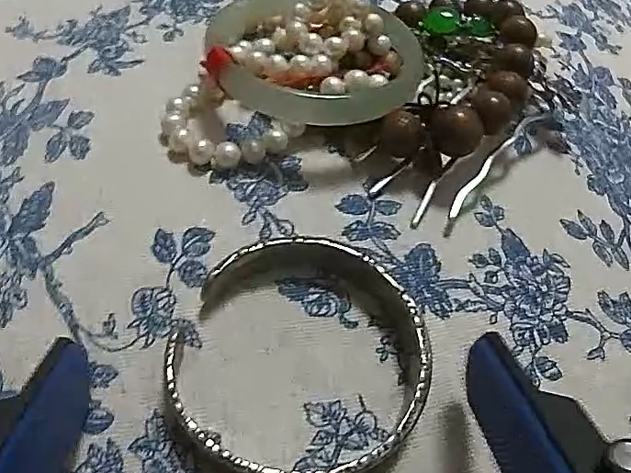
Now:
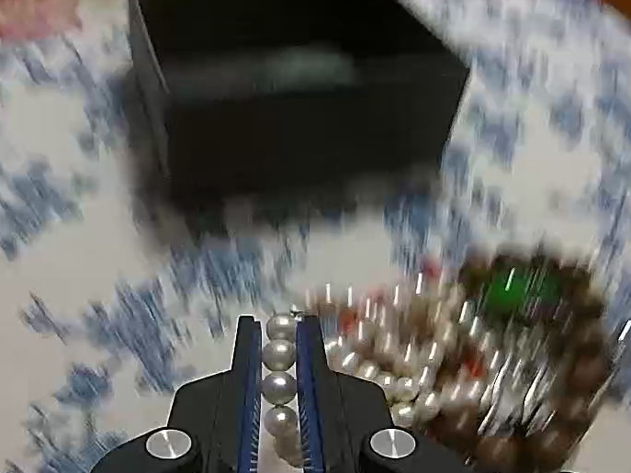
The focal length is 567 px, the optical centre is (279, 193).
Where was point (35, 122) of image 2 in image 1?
out of view
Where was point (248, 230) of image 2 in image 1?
out of view
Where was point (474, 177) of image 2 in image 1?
out of view
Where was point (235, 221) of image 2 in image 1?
out of view
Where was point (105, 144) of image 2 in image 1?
out of view
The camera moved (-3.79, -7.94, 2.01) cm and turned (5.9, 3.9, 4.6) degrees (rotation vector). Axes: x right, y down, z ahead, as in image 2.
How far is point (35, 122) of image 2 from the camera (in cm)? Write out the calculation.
Same point in image 1: out of view, so can't triangulate
Depth by eye ~ 26.0 cm
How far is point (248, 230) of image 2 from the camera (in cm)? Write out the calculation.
Same point in image 1: out of view, so can't triangulate
Depth by eye ~ 22.1 cm
